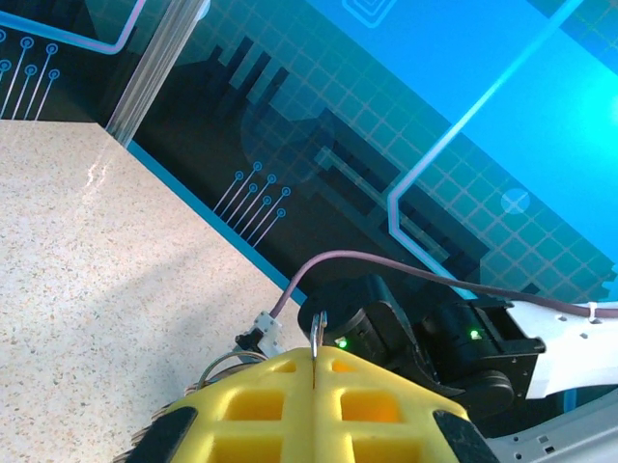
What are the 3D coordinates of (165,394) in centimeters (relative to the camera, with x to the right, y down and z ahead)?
(-15.1, 17.2, 39.4)

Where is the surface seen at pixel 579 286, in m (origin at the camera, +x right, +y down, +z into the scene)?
(0.449, 0.093, 0.617)

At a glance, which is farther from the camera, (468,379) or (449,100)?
(449,100)

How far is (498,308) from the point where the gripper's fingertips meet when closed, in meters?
0.266

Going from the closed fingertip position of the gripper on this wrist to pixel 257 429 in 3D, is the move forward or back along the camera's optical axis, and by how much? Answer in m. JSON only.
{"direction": "back", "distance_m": 0.034}

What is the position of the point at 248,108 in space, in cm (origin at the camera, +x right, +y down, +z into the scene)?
(-11.3, -22.9, 70.1)

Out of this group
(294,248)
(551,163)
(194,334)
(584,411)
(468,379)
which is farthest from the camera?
(294,248)

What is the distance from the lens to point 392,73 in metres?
0.618

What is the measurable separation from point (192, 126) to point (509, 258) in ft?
2.078

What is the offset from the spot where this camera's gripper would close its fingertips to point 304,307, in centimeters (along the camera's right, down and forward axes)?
(-0.5, 2.5, 20.1)

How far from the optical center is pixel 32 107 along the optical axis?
1.914 feet

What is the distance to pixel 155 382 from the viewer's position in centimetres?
39.6

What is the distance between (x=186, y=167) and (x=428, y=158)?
0.469 metres

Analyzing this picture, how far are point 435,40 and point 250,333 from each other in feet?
1.729

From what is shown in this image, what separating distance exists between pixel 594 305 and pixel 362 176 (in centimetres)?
42.1

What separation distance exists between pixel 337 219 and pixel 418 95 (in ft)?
0.831

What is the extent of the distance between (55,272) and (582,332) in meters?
0.513

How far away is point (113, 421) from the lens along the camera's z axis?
0.341 metres

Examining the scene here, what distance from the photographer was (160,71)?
0.713 metres

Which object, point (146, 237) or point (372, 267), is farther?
point (372, 267)

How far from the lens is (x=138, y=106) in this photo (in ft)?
2.422

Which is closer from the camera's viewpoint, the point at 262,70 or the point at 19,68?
the point at 19,68

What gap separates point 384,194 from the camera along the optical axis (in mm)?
669

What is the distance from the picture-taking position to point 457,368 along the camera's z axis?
26.6cm

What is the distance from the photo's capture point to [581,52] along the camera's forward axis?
54.1 cm

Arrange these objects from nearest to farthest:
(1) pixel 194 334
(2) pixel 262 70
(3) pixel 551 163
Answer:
1. (1) pixel 194 334
2. (3) pixel 551 163
3. (2) pixel 262 70

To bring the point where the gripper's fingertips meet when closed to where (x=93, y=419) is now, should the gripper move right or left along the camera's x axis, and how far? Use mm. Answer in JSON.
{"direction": "left", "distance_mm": 194}
